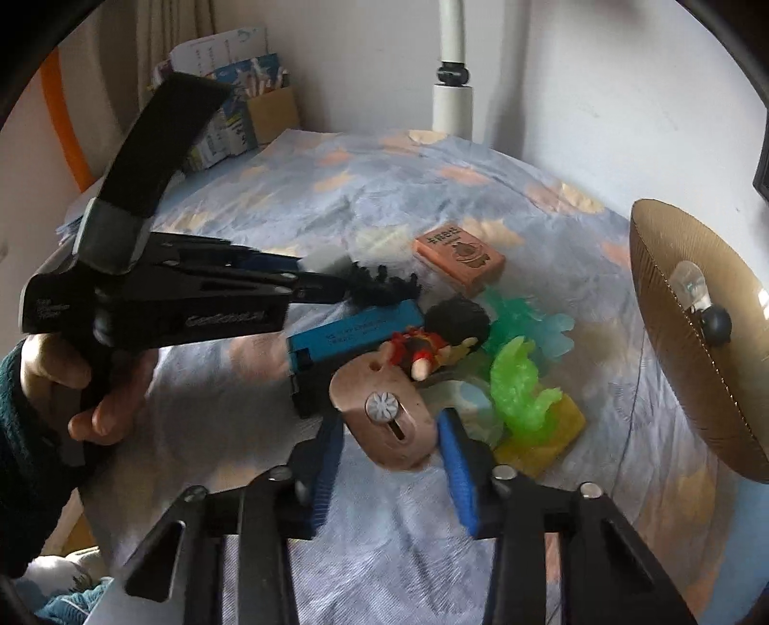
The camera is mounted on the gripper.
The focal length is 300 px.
i need the depth for the small fan wheel located at (382, 418)
~112 mm
Tell me how wide the small fan wheel located at (382, 418) is.
~14 mm
Need to know the nearer one: the blue lighter located at (356, 330) or the red-clothed doll located at (433, 344).
The red-clothed doll
